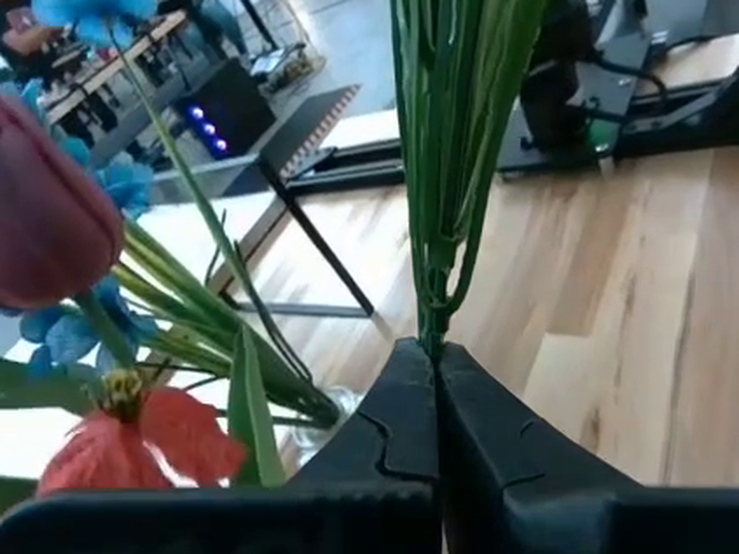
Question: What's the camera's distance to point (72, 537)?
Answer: approx. 3.6 centimeters

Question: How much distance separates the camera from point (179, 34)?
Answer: approx. 354.5 centimeters

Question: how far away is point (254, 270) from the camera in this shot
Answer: approx. 68.1 centimeters

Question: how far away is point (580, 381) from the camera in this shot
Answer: approx. 36.6 centimeters

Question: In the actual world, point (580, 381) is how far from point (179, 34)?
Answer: approx. 379.4 centimeters

